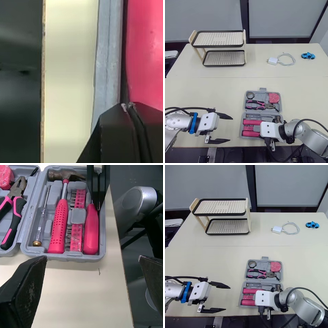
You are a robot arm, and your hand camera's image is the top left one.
The surface at (125,2) and the surface at (12,28): distance, in m?
Answer: 0.160m.
What's the distance from my viewpoint to the pink driver handle seen at (155,23), in m?
Answer: 0.109m.
depth from camera for the surface at (91,37)
I need it in m.
Answer: 0.137m.
